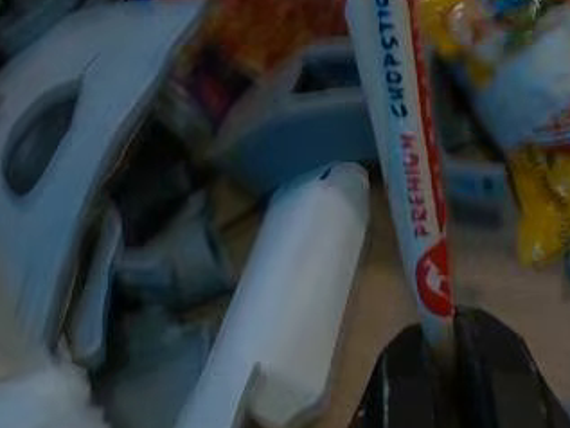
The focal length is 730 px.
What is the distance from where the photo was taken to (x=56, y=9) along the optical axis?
0.351 m

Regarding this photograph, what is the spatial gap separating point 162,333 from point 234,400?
5.4 cm

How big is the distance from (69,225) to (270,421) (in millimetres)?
82

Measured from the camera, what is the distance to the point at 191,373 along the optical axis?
225 mm

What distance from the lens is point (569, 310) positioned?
189 millimetres

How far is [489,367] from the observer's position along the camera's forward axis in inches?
3.24

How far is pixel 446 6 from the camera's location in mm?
213

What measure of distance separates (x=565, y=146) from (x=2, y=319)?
0.168 meters

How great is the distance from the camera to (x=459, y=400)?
8.8 centimetres

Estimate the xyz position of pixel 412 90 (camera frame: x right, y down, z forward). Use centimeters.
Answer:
(1.4, -1.4, 8.0)

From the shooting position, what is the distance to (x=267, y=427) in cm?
20.2

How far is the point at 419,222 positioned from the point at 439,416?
0.89 inches

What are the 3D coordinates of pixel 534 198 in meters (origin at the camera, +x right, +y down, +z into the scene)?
(0.074, -0.005, 0.206)

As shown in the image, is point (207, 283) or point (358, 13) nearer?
point (358, 13)

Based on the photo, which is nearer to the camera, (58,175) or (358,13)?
(358,13)

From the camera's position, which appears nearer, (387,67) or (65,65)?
(387,67)

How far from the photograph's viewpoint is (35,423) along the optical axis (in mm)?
203

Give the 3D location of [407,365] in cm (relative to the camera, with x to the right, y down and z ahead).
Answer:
(1.5, 1.8, 8.5)

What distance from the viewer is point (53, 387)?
0.211 meters

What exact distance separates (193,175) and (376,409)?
208mm
